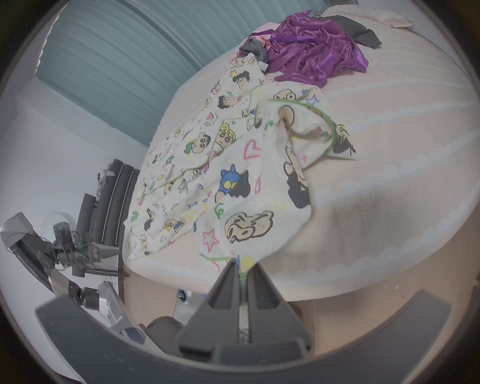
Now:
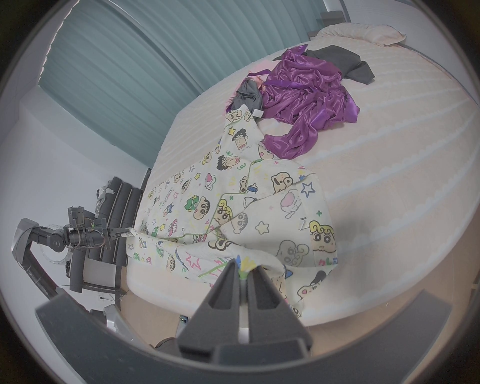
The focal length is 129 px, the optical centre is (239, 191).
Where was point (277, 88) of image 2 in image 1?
[282, 43]
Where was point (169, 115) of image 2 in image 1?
[169, 93]
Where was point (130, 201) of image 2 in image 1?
[131, 183]
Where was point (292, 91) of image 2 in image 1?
[298, 44]
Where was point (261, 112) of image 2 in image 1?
[266, 65]
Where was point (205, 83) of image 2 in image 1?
[206, 58]
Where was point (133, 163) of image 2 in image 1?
[133, 144]
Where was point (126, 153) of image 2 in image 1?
[126, 134]
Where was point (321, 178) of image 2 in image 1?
[335, 112]
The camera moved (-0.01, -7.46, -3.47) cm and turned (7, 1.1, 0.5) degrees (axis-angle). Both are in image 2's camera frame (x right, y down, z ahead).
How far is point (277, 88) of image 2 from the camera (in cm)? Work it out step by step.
Match in image 1: (282, 43)
Lens distortion: too large to triangulate
Estimated depth ≈ 28.3 cm
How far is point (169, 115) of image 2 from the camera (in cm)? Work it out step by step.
Match in image 1: (169, 93)
Lens distortion: too large to triangulate
Estimated depth ≈ 142.4 cm
